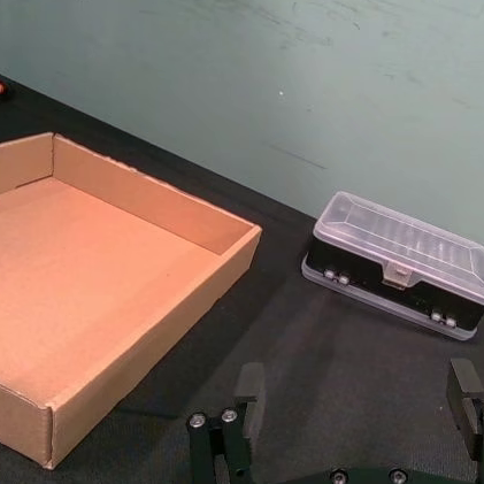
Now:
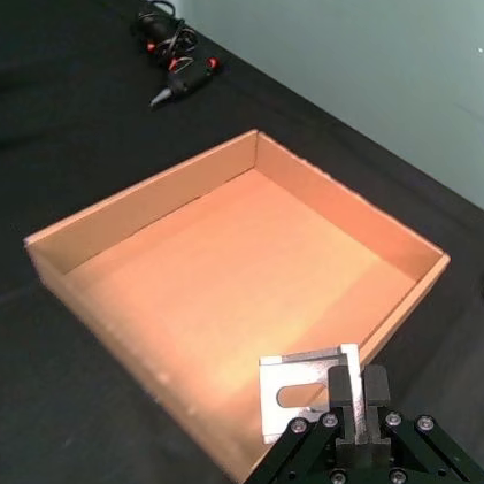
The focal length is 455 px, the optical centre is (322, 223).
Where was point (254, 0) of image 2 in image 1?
[56, 58]
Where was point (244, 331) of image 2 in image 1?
[39, 314]
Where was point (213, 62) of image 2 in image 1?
[0, 87]
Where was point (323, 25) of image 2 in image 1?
[132, 80]
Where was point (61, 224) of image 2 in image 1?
out of view
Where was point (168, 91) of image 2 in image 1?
out of view
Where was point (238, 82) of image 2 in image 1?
[34, 108]
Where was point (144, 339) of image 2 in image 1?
out of view
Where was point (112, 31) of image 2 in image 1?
out of view
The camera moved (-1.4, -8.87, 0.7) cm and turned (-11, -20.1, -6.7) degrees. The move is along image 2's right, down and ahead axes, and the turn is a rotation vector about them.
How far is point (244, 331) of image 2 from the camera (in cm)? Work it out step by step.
Match in image 1: (39, 314)
Lens distortion: small
With the camera's turn undone = (39, 314) rotated by (11, 20.1, 6.7) degrees = (227, 199)
Disparity in y = 199 - 331 = -132 px
Pixels from centre = 199 - 223 = -24 px
Depth = (focal length · move down - pixels from centre · move ahead) / disparity = (455 · (-8.87) - (-24) · 0.7) / (-132) = (-4035.85 - (-16.8)) / (-132) = -4019.05 / (-132) = 30.4 cm
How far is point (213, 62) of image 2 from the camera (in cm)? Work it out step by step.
Match in image 1: (0, 87)
Lens distortion: small
With the camera's turn undone = (0, 87) rotated by (11, 20.1, 6.7) degrees = (204, -11)
Disparity in y = -11 - 62 = -73 px
Pixels from centre = -11 - 223 = -234 px
Depth = (focal length · move down - pixels from centre · move ahead) / disparity = (455 · (-8.87) - (-234) · 0.7) / (-73) = (-4035.85 - (-163.8)) / (-73) = -3872.05 / (-73) = 53.0 cm
